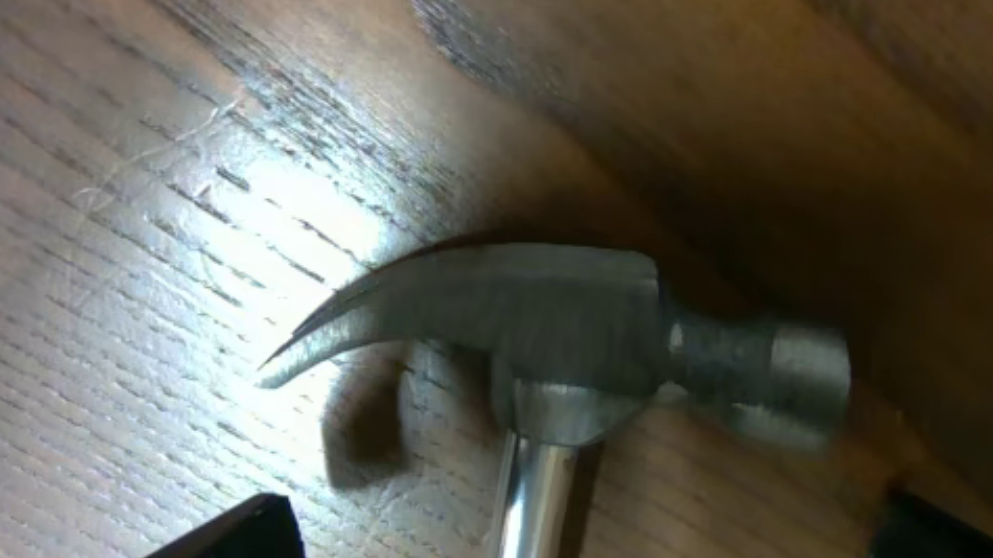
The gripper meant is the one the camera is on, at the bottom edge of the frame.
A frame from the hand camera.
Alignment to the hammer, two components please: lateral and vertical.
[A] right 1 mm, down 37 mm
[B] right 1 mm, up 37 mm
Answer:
[B] right 1 mm, up 37 mm
